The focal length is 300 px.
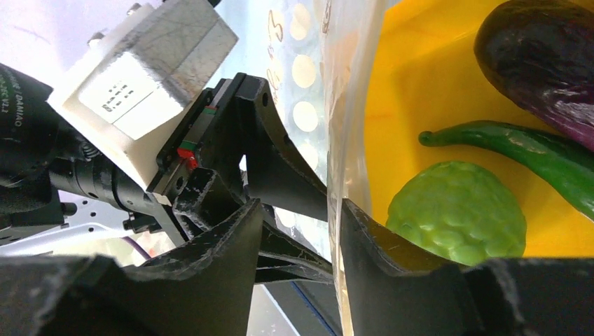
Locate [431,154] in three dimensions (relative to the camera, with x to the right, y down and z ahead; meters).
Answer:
(0.095, -0.011, 0.216)

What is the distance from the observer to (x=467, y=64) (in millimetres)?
188

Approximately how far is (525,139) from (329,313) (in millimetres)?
272

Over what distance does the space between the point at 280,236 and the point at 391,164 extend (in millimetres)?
102

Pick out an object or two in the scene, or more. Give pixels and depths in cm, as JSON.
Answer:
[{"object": "dark purple eggplant", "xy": [547, 57], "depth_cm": 12.9}, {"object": "slim green cucumber", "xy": [519, 150], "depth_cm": 15.9}, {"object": "bumpy green round fruit", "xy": [456, 211], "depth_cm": 15.3}]

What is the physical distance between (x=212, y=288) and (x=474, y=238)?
0.443ft

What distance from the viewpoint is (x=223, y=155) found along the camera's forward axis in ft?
0.527

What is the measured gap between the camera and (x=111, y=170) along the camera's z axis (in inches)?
6.40

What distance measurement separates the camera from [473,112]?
0.622 feet

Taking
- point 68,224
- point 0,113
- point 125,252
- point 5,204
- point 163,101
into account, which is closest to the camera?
point 163,101

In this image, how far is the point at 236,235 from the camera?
9.5 cm

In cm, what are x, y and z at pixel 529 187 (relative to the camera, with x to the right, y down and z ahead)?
(13.4, 1.0, 17.4)

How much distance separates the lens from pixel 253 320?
0.501 meters

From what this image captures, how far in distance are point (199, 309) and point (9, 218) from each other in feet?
0.609

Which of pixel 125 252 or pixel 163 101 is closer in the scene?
pixel 163 101

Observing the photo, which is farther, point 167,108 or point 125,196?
point 125,196

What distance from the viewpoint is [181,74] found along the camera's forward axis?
9.3 cm

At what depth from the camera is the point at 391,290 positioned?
6.2 centimetres
